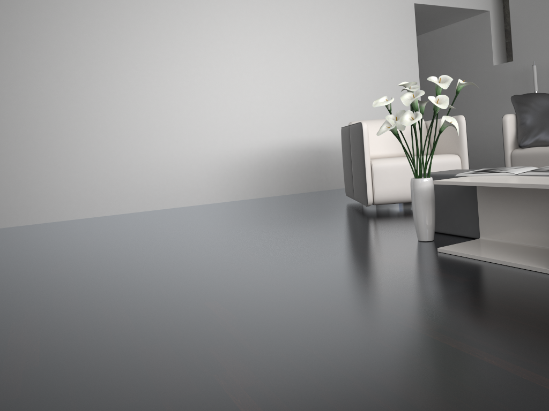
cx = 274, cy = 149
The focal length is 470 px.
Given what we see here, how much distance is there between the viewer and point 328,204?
404cm

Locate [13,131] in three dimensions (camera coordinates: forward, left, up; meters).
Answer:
(4.03, 2.23, 0.15)

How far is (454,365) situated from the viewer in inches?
40.7

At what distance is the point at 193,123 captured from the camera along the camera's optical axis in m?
4.73

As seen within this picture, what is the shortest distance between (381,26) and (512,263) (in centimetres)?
452

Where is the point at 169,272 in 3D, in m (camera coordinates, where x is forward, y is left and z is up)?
(2.05, 0.46, -0.54)

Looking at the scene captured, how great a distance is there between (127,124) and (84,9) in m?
1.11

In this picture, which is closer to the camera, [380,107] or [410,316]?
[410,316]

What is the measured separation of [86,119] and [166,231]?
1.71 metres

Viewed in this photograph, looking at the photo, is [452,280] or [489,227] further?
[489,227]

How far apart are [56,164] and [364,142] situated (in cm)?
270

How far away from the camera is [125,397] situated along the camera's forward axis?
991mm

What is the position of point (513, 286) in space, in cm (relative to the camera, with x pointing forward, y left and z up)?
(155, -78, -45)

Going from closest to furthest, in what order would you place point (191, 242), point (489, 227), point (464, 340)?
point (464, 340)
point (489, 227)
point (191, 242)

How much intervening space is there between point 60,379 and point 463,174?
6.01 feet

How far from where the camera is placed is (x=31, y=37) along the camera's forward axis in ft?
13.5

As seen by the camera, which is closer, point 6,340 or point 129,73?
point 6,340

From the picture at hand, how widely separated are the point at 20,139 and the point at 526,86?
236 inches

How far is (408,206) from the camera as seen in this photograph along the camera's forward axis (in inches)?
138

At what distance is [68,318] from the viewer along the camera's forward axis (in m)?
1.53

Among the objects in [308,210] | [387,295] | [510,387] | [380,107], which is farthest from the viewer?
[380,107]

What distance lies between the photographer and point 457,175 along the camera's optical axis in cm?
224

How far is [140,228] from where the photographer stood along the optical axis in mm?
3417
